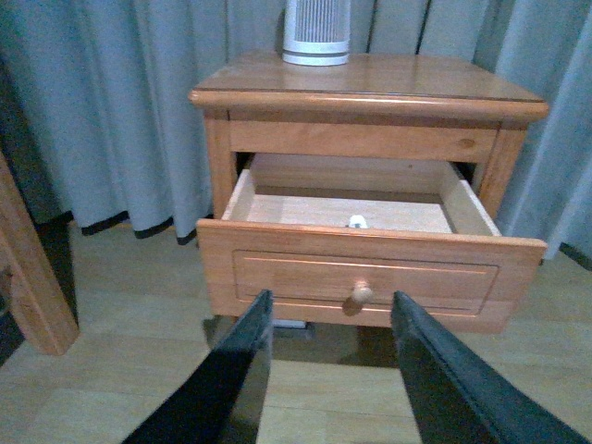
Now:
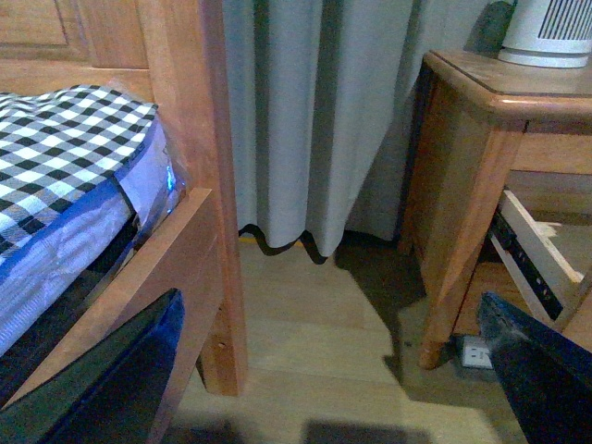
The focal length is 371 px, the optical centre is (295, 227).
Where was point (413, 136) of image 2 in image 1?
hidden
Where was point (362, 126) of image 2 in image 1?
hidden
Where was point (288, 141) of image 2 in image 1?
hidden
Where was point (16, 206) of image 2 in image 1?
out of view
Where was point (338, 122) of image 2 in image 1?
hidden
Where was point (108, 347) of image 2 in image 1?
on the gripper
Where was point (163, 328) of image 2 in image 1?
on the gripper
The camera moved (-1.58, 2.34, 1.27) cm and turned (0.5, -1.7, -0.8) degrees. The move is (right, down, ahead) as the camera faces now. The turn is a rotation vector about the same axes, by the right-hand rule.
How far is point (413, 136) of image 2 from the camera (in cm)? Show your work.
Match in image 1: hidden, so can't triangulate
Depth ≈ 84.7 cm
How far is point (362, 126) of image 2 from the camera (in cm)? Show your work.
Match in image 1: hidden, so can't triangulate
Depth ≈ 81.8 cm
